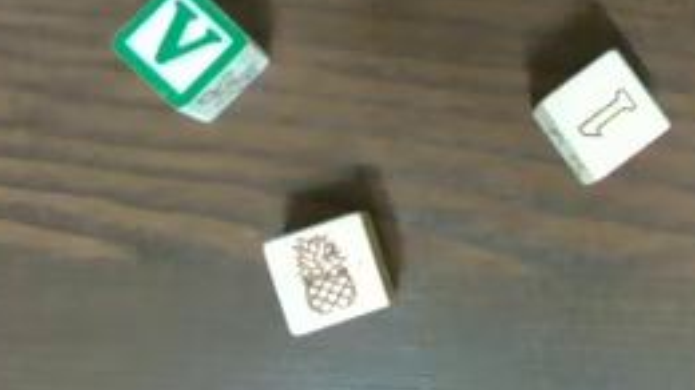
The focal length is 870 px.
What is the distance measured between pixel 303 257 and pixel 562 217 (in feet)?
0.29

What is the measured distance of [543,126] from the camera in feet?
0.91

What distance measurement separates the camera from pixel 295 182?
29.9 centimetres

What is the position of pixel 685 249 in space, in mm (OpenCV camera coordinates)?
(115, 19, 281)

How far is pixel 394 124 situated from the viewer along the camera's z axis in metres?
0.29

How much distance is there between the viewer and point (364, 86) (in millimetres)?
297

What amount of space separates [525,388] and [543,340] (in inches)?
0.68

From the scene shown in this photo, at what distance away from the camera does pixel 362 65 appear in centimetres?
29.8

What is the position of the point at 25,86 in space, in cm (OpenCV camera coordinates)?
(-10.3, -3.6, 31.2)

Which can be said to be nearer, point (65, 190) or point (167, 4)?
point (167, 4)

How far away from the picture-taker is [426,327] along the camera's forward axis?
0.29 metres

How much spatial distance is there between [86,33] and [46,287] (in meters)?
0.08

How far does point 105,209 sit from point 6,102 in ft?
0.16

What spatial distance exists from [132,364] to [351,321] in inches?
2.84

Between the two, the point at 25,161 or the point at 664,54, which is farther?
the point at 25,161

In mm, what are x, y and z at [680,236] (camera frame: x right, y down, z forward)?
(113, 14, 281)

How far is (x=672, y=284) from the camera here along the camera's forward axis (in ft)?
0.92

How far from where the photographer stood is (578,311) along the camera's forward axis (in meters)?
0.28

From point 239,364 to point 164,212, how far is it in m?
0.06

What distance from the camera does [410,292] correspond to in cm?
29.3

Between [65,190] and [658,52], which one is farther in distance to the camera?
[65,190]
